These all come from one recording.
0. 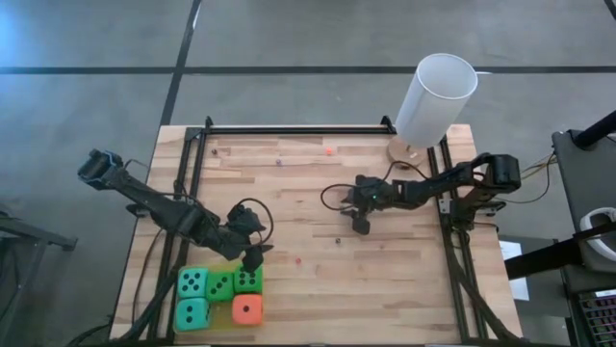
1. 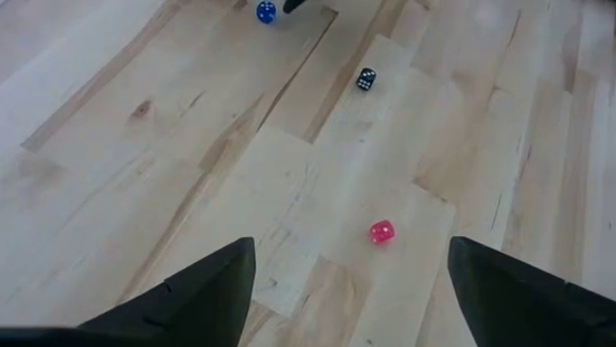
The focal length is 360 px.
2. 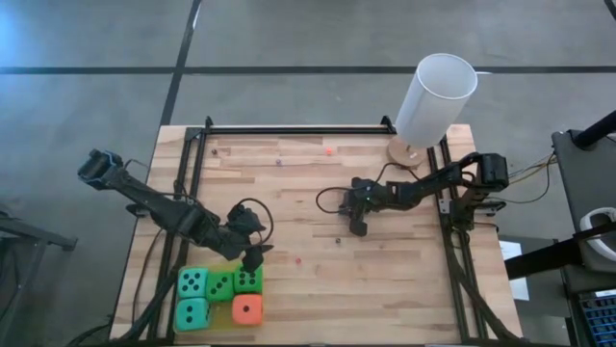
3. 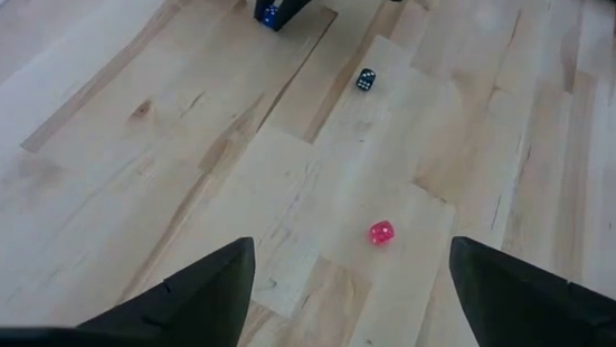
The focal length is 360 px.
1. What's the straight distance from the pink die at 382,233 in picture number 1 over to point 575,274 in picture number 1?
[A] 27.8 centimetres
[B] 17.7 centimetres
B
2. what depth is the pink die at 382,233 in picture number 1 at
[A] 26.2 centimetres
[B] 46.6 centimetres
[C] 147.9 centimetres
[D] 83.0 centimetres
A
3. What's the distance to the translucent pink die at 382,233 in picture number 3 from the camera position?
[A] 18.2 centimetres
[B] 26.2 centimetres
B
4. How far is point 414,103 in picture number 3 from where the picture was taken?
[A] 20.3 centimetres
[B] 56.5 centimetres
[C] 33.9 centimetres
C
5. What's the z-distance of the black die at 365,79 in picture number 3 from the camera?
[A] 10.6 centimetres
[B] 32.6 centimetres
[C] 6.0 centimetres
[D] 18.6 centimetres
B
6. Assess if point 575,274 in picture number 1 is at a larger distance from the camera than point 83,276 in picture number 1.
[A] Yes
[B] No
A
